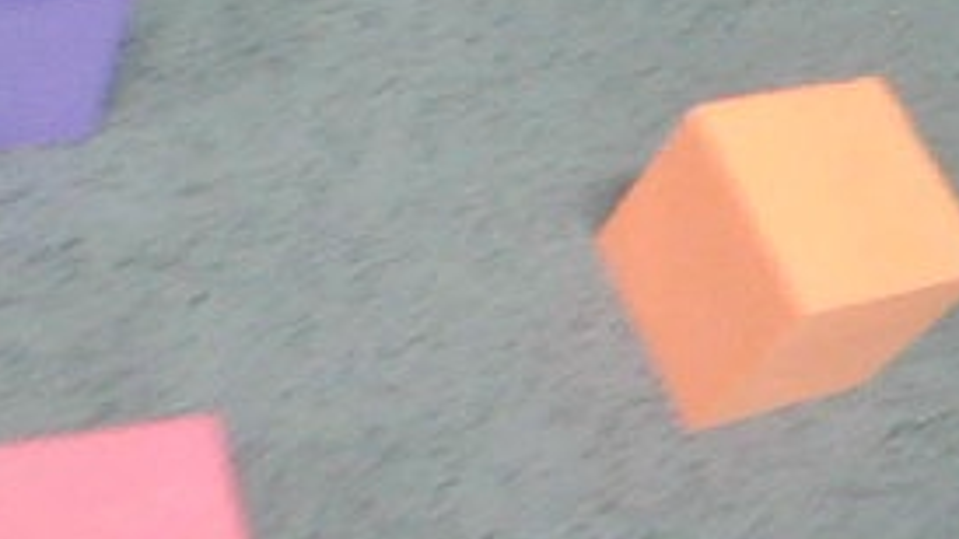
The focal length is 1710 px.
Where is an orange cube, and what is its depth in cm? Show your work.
Pixel: (792, 243)
Edges: (630, 315), (939, 168)
Apparent size = sqrt((939 - 630)**2 + (315 - 168)**2) = 342 px
Real size ~ 8.5 cm
Distance from the camera = focal length * real size / apparent size = 1710 * 8.5 / 342 = 42.5 cm
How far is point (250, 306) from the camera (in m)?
0.413
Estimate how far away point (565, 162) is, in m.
0.469
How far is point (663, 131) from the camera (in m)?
0.486
